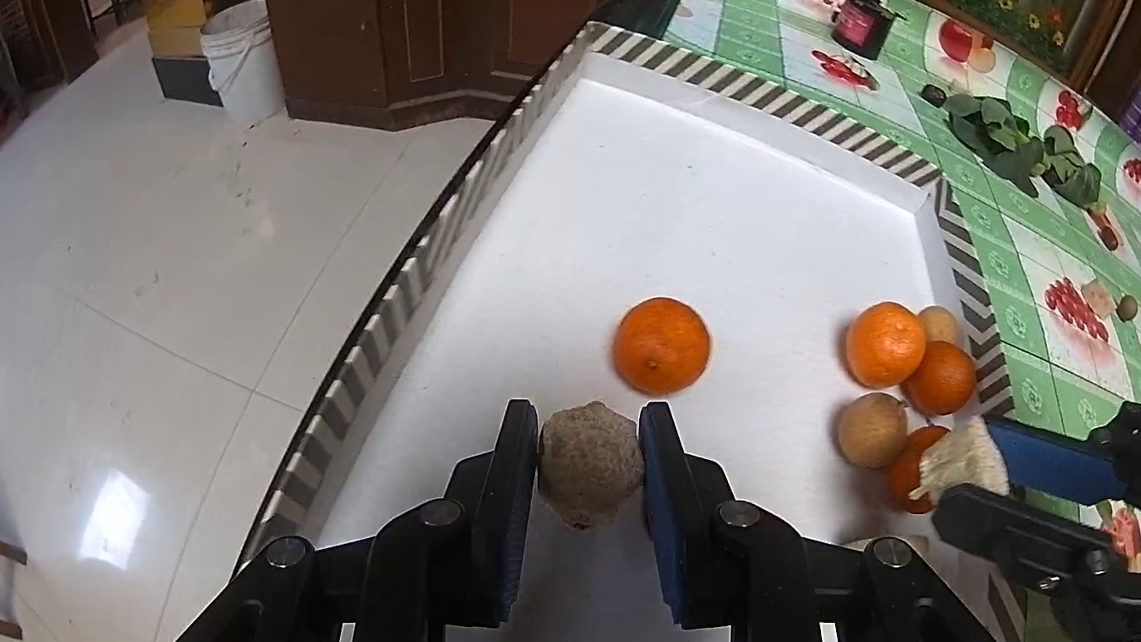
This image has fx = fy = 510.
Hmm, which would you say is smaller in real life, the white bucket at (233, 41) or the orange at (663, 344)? orange
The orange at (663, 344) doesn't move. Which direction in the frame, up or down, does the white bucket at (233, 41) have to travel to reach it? down
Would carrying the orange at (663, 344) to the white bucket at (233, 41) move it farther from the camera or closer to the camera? farther
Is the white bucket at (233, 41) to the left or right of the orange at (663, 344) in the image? left
